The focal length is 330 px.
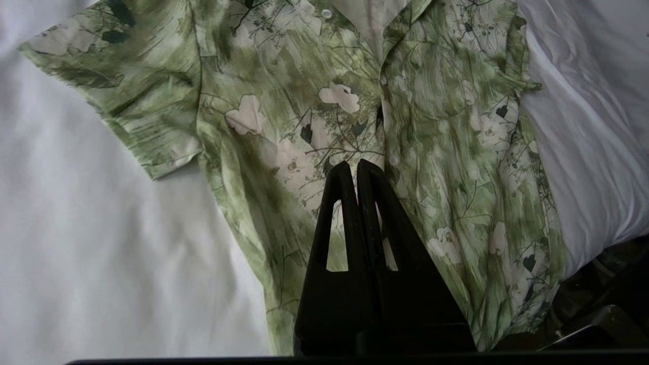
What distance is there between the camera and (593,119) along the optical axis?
575mm

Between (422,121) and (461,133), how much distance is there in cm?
6.6

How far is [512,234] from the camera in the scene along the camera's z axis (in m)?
0.441

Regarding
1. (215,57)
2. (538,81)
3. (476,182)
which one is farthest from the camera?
(538,81)

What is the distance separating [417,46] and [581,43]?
0.441 meters

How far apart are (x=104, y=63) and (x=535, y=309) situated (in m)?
0.603

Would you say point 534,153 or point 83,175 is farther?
point 534,153

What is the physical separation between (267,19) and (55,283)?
338 millimetres

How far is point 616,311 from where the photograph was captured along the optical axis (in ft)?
1.413

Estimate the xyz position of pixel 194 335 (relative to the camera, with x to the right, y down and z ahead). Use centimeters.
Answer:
(-10.4, 11.9, 26.1)

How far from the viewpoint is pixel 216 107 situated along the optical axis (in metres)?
0.328

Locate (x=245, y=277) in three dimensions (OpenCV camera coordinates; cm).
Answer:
(-7.0, 8.0, 29.3)

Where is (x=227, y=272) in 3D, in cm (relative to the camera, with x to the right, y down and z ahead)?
(-8.5, 7.5, 28.8)

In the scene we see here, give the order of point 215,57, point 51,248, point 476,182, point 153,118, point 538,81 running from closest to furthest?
1. point 51,248
2. point 153,118
3. point 215,57
4. point 476,182
5. point 538,81

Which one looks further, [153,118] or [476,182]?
[476,182]

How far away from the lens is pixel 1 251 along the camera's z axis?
22.8 centimetres

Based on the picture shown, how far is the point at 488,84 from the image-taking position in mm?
498

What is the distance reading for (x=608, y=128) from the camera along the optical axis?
57.9 cm

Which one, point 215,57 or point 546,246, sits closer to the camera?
point 215,57

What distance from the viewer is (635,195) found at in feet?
1.868

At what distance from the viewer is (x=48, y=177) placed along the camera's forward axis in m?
0.255

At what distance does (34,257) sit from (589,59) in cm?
89.8

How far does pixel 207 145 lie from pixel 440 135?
0.294 m
